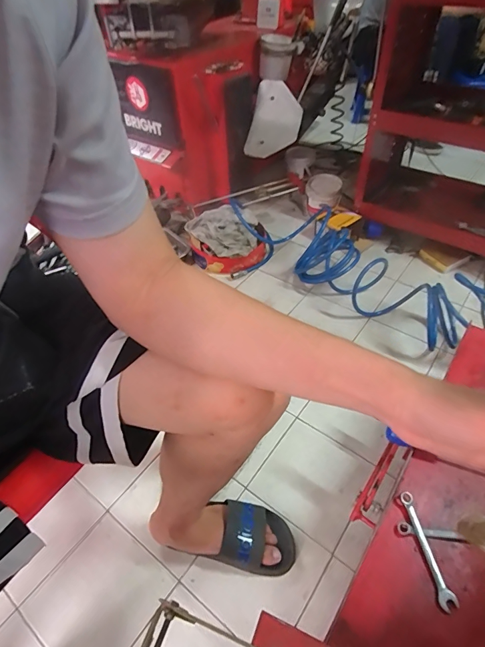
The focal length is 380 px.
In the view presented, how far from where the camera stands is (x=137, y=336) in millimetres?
361

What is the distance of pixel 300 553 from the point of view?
0.701m

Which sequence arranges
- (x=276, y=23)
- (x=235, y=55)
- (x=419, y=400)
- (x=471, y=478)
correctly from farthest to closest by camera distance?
(x=276, y=23) → (x=235, y=55) → (x=471, y=478) → (x=419, y=400)

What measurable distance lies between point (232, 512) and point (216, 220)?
2.929 feet

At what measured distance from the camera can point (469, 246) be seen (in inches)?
45.37

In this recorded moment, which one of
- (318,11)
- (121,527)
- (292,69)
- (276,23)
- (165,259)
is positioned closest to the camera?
(165,259)

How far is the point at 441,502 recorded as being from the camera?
1.878 feet

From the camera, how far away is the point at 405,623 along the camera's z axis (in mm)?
478

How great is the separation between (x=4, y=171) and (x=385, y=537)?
624 mm

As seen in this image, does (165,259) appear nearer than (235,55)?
Yes

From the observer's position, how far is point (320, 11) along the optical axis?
89.59 inches

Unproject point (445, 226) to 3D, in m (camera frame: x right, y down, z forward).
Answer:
(0.632, -0.300, 1.186)

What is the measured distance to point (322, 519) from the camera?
2.409 feet

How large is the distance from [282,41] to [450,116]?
616 mm

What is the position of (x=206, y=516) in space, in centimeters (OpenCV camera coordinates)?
(-6.5, 34.5, 68.2)

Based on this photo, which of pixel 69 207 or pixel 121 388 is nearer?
pixel 69 207

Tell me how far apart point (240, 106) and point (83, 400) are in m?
1.128

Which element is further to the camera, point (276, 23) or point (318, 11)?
point (318, 11)

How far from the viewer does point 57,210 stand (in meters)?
0.271

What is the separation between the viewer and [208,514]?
68.7cm

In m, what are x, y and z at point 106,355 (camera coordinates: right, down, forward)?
(-0.132, 0.031, 0.371)

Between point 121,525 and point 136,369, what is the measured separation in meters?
0.533

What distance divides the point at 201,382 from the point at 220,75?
1.107 metres
